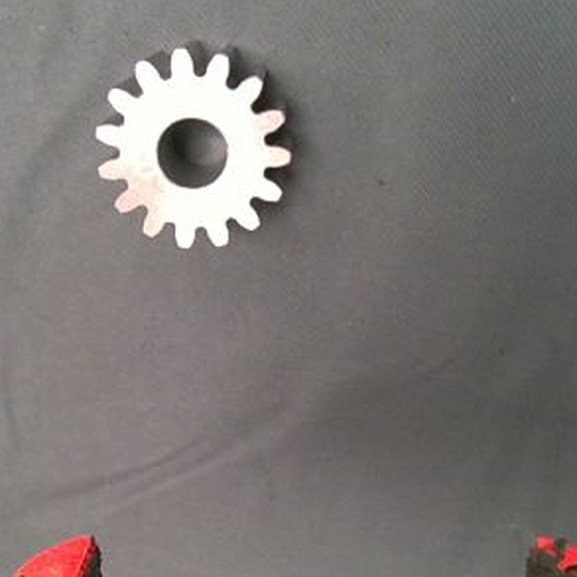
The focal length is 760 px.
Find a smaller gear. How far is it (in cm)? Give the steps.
Pixel: (188, 186)
Edges: (188, 51), (198, 228)
Span in pixels = sqrt((198 - 188)**2 + (228 - 51)**2) = 177 px
Real span ~ 4.1 cm
Depth = focal length * real span / span in pixels = 760 * 4.1 / 177 = 17.6 cm
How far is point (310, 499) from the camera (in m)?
0.23
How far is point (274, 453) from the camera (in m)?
0.23
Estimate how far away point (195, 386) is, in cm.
21.9
